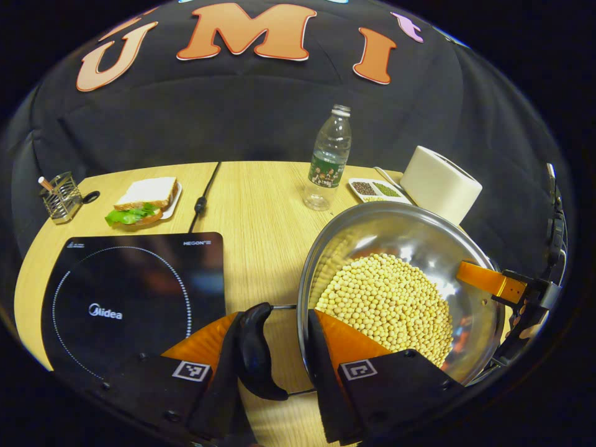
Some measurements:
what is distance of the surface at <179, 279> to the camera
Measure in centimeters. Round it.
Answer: Roughly 16 centimeters from the viewpoint.
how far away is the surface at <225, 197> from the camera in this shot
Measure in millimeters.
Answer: Around 376 millimeters.
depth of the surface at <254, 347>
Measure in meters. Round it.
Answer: Maybe 0.09 meters.
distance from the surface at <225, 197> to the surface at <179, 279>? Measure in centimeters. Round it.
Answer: I'd say 25 centimeters.
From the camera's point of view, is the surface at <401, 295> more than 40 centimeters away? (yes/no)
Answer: No
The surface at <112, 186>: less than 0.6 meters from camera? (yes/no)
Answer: Yes
